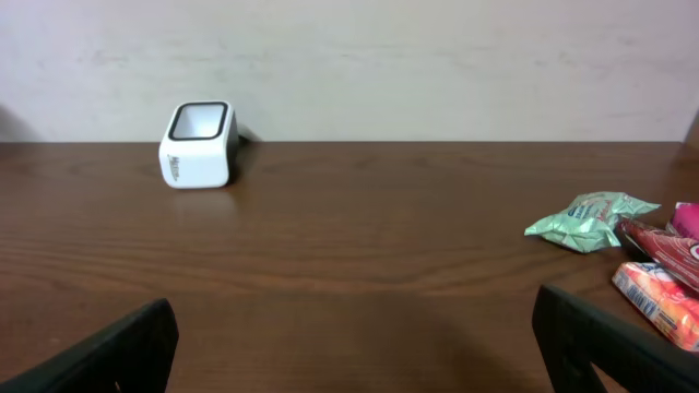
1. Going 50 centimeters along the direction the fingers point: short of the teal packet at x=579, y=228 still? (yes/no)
No.
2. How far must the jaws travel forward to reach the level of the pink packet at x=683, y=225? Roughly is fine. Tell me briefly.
Still 23 centimeters.
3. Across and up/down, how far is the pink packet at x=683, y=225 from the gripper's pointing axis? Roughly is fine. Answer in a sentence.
You'd move 32 centimeters right and 10 centimeters down.
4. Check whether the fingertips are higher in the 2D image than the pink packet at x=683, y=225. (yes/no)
No.
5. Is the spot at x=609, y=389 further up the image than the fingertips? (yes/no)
No.
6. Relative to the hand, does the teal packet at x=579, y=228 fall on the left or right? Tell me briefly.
Confirmed: right.
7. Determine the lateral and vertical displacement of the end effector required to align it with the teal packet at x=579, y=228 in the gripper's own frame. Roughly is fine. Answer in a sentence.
Go 23 centimeters right and 10 centimeters down.
